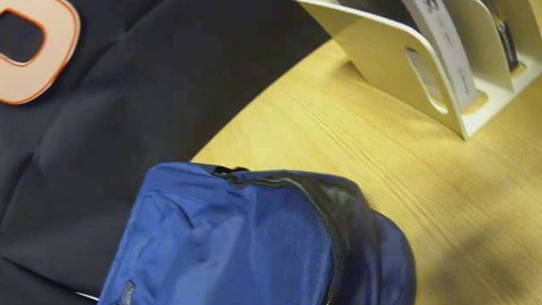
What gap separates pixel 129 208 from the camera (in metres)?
0.683

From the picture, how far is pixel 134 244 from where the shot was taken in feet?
1.120

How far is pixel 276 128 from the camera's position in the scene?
0.502 metres

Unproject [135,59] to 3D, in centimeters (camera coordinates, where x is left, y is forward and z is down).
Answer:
(26.7, 49.1, -22.1)

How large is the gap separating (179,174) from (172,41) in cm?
33.2

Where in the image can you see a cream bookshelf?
(530, 3)

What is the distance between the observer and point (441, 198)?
0.209 m

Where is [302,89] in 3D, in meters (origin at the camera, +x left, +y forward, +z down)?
(-0.058, 0.528, -0.138)

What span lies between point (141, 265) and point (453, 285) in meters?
0.349

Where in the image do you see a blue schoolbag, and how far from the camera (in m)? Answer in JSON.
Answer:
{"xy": [230, 268], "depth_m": 0.235}

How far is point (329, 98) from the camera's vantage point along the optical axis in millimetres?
451

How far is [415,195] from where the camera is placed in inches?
9.05

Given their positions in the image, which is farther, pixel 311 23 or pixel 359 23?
pixel 311 23

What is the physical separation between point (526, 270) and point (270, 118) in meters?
0.481

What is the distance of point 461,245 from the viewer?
0.170 metres

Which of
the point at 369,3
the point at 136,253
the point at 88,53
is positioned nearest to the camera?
the point at 369,3

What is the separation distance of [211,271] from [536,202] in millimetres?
299

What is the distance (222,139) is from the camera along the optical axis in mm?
627

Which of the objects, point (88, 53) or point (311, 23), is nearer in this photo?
point (88, 53)
